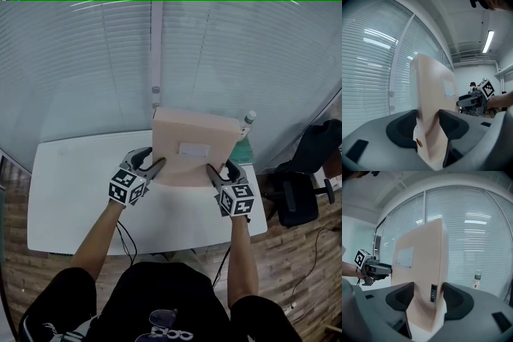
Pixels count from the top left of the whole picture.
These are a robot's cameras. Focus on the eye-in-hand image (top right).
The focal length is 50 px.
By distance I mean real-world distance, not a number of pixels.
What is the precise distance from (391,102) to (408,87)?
18.0 cm

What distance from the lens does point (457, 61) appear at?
2920 mm

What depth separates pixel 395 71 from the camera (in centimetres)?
30.4

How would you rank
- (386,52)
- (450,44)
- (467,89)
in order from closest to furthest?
(386,52) → (450,44) → (467,89)

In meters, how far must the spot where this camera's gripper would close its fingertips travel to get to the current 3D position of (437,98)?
0.027

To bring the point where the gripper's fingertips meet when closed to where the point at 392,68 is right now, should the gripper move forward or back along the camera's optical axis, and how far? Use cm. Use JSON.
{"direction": "forward", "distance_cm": 17.6}

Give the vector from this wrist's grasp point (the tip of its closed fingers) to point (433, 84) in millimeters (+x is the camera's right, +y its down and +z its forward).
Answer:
(5, -56, 2)

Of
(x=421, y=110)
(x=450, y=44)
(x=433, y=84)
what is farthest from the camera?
(x=450, y=44)

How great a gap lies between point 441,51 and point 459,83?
251.3 centimetres

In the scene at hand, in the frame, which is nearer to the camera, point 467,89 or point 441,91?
point 441,91

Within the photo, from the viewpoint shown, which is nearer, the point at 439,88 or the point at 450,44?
the point at 439,88

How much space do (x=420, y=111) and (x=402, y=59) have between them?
43.2 centimetres

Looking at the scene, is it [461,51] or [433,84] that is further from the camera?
[461,51]

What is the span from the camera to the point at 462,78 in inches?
113.19

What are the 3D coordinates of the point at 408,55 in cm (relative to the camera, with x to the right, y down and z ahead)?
(-17.5, -28.5, 41.8)

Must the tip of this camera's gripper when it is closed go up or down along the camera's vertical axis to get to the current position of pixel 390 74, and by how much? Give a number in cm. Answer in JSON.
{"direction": "up", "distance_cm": 12.3}

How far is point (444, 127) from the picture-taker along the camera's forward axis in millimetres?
74

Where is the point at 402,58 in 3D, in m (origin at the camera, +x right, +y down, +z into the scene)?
(-0.212, -0.225, 0.362)

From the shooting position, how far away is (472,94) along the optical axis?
0.207 meters

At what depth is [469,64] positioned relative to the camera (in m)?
2.487

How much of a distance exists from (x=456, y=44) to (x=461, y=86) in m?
2.498

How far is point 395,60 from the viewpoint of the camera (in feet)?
0.992

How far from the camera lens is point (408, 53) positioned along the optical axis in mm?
410

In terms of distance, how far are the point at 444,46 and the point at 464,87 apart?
8.493 ft

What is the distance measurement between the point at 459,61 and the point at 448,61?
1.778 metres

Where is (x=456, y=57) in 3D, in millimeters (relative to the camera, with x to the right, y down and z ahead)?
(1971, -1914, 2857)

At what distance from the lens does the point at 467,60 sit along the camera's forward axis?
7.792ft
